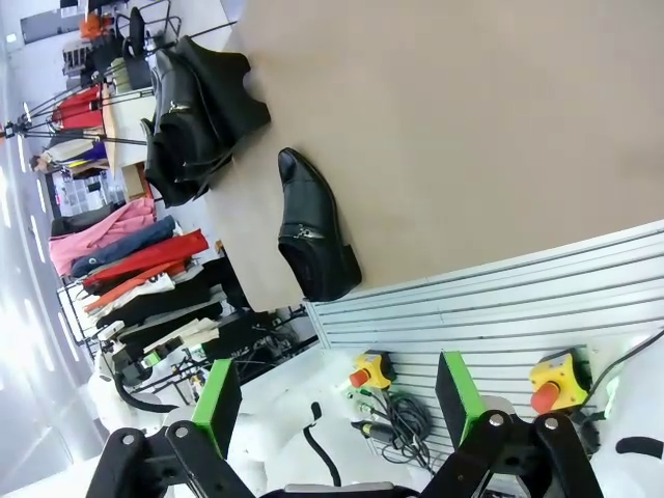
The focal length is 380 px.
The estimated distance from the surface at (x=33, y=395) to the surface at (x=624, y=270) is 184.3 in.
From where the picture was taken, the surface at (x=494, y=312) is about 23.9 in away.
In camera coordinates, the surface at (x=347, y=442) has a depth of 45.0 in.
The surface at (x=624, y=270) is at a depth of 15.7 in.
